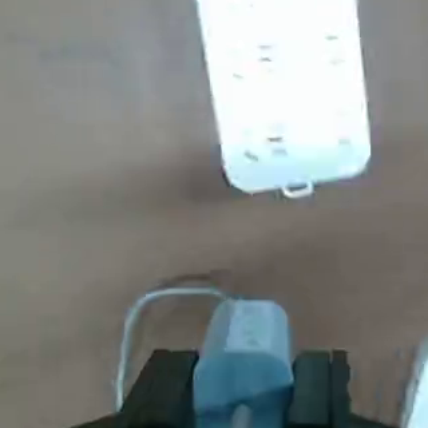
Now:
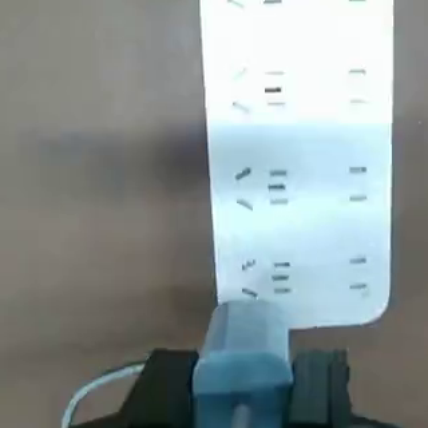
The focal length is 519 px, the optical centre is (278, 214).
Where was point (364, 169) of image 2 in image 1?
[335, 37]
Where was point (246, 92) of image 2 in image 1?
out of view
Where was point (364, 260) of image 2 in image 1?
[344, 117]
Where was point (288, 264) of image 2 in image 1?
[280, 126]
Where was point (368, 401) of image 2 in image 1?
[364, 258]
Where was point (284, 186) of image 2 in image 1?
[270, 58]
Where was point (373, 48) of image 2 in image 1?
out of view
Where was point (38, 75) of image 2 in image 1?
out of view
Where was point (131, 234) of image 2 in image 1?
[144, 123]
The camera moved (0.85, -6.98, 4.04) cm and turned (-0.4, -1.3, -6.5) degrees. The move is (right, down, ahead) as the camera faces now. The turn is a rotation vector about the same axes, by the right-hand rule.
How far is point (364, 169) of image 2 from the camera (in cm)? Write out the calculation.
In image 1: (335, 37)
Lens distortion: small
Corrected for the turn = (335, 37) rotated by (0.4, 1.3, 6.5) degrees = (367, 41)
Shift in y = 41 − 169 = -128 px
Pixels from centre = 41 − 214 = -173 px
Depth = (focal length × move down − pixels from centre × move ahead) ÷ shift = (519 × (-6.98) − (-173) × 4.04) ÷ (-128) = (-3622.62 − (-698.92)) ÷ (-128) = -2923.7 ÷ (-128) = 22.8 cm
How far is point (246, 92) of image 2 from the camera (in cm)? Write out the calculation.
In image 1: out of view, so can't triangulate
Estimated depth ≈ 21.5 cm
